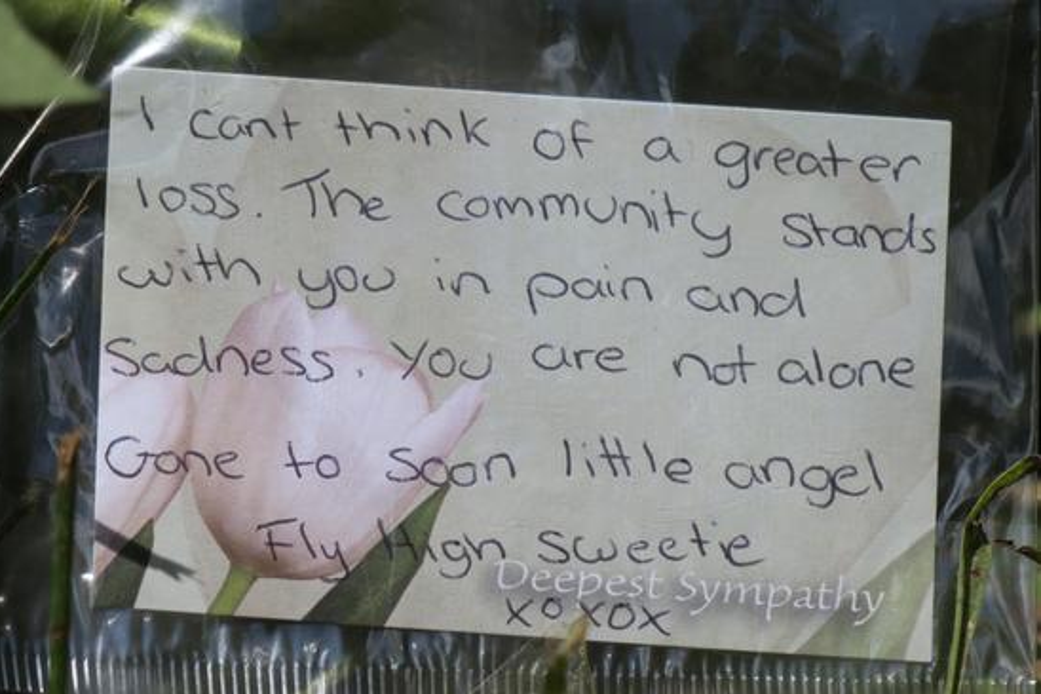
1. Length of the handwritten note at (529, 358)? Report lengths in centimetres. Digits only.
10.0
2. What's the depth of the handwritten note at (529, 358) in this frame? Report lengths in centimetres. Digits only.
26.1
